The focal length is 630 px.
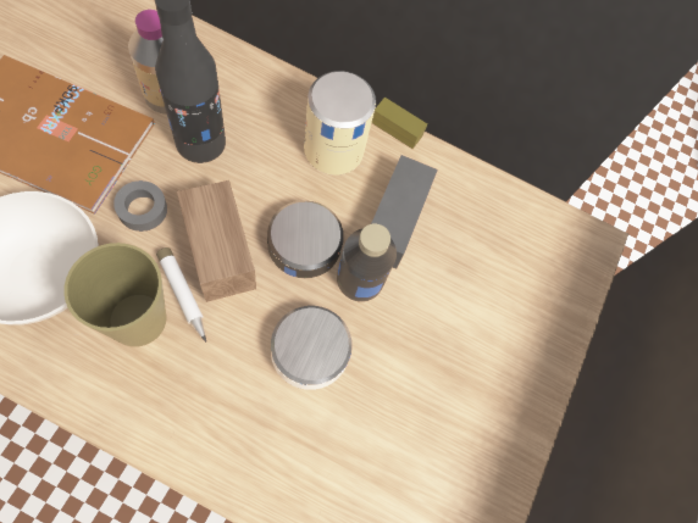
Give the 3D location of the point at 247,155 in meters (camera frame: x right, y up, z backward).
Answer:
(-0.124, 0.129, -0.769)

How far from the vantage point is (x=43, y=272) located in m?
0.685

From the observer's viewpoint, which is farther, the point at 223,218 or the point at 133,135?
the point at 133,135

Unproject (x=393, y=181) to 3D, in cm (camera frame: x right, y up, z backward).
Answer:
(5.1, 9.3, -72.5)

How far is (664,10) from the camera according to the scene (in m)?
0.869

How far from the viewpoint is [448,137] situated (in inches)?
52.45

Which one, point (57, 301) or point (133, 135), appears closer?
point (57, 301)

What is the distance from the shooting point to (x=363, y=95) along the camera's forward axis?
68.6cm

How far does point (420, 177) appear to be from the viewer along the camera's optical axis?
0.730 metres

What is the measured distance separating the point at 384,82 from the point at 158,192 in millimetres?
695

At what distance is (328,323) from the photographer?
66.5 centimetres

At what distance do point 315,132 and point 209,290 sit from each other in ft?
0.685

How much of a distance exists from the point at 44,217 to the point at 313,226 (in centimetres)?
29.1

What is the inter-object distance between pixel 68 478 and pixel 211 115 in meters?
0.836

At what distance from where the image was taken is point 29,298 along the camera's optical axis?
673 mm

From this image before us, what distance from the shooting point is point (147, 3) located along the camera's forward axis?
2.744 ft

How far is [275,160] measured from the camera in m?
0.771

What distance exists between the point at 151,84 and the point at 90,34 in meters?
0.157

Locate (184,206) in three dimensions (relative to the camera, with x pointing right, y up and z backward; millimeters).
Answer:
(-173, 58, -669)

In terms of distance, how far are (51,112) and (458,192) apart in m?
0.493
